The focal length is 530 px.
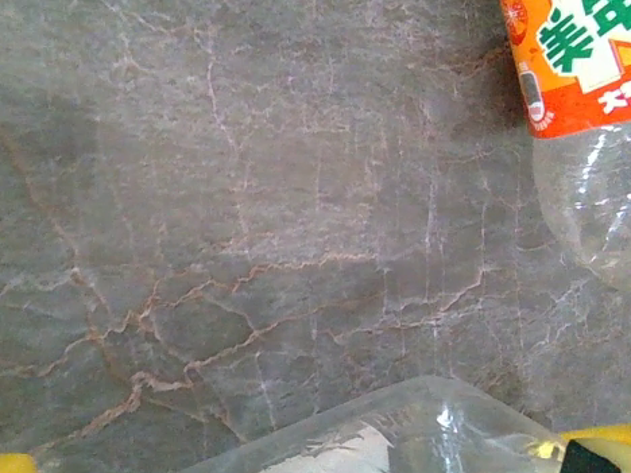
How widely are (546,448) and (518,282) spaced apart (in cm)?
5.8

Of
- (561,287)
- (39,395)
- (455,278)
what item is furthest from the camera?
(561,287)

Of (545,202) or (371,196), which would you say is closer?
(371,196)

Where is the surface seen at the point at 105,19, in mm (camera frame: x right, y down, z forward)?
(-41, -43, 105)

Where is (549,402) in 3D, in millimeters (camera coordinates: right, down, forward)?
(85, 61, 193)

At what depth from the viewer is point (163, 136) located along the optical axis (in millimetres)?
113

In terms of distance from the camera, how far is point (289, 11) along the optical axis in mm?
124

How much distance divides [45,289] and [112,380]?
25mm

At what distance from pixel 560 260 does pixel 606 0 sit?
0.300ft

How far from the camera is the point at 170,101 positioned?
113 millimetres

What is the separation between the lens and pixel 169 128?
0.374ft

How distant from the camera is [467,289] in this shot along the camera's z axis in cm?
16.4

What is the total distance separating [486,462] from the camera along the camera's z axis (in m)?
0.179

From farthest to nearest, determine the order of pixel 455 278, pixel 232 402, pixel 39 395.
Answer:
pixel 455 278 → pixel 232 402 → pixel 39 395

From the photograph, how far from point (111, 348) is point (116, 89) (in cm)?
5.5

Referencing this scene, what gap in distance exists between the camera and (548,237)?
0.179 meters

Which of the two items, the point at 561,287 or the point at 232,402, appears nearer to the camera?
the point at 232,402

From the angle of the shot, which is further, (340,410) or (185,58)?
(340,410)

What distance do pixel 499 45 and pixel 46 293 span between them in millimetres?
136

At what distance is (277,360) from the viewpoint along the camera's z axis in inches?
5.30

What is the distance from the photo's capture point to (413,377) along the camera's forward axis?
0.159 m

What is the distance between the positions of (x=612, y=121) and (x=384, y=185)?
0.054 meters

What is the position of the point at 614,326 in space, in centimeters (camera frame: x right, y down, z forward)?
(11.4, 3.5, 20.5)
